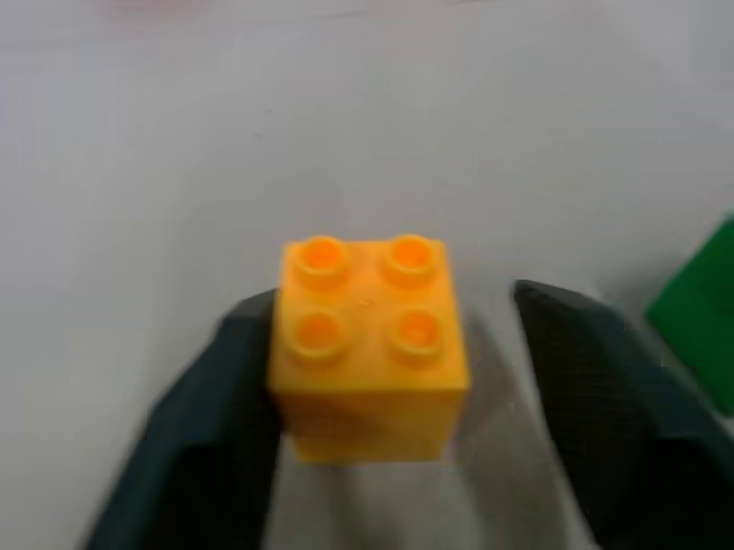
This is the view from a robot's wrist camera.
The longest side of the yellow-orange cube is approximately 1.8 inches.
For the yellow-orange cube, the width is 1.3 inches.
